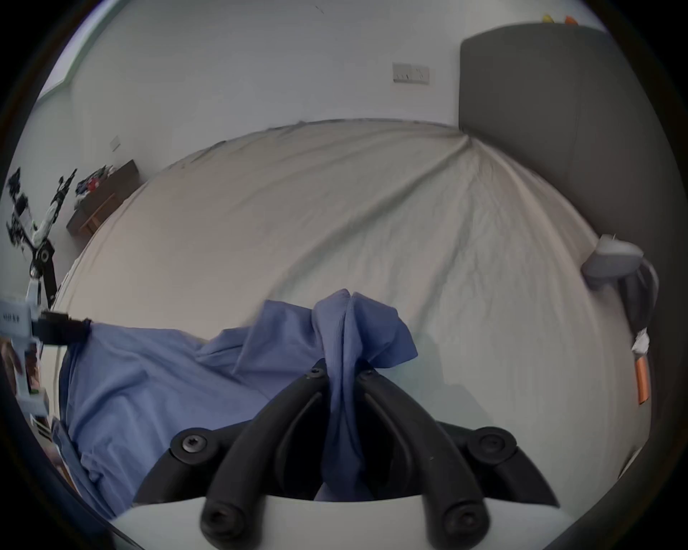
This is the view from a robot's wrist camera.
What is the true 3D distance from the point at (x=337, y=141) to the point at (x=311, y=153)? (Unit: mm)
Somewhere around 120 mm.
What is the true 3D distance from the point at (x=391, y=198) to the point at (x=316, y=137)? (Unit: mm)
Somewhere around 487 mm.
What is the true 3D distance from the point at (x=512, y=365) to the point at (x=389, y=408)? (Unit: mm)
Somewhere around 126 mm.
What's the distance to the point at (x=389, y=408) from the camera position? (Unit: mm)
Roughly 60 mm from the viewpoint.
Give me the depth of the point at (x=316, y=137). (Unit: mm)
The camera is 563 mm from the point at (x=316, y=137).
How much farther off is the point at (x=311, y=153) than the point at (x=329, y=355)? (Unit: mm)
Close to 338 mm.
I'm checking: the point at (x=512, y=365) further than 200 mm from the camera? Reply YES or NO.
NO
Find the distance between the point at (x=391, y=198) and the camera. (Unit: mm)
Around 258 mm.
